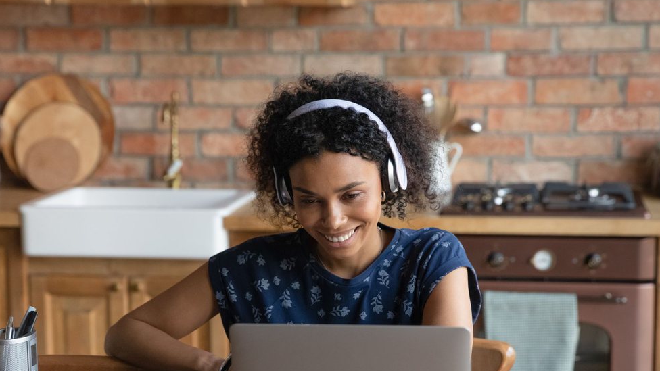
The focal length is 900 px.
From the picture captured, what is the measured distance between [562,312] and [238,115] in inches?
51.6

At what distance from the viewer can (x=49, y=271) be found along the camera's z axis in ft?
8.84

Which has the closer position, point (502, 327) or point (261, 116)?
point (261, 116)

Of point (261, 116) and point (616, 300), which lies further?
point (616, 300)

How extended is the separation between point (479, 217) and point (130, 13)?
4.81ft

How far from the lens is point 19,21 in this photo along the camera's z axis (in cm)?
319

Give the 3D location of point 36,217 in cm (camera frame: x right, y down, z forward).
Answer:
(-85, 9, 261)

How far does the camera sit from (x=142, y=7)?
314cm

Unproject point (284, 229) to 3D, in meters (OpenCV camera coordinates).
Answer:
(-0.13, 0.13, 2.63)

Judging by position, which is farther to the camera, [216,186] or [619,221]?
[216,186]

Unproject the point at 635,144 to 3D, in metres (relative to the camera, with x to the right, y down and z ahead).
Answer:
(1.01, -0.14, 2.98)

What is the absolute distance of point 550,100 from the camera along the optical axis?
2.99 metres

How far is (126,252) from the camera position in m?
2.61

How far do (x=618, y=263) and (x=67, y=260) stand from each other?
1.59 meters

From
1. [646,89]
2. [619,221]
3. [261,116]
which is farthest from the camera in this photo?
[646,89]

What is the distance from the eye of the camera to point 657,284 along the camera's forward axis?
2.46 meters

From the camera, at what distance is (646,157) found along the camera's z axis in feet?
9.79

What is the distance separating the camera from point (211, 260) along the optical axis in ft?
5.48

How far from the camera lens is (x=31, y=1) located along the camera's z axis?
2.86 metres

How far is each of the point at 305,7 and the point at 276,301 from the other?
167 centimetres

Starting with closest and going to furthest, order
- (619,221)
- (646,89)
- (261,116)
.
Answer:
(261,116), (619,221), (646,89)

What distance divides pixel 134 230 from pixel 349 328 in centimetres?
169

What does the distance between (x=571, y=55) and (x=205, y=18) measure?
1.25m
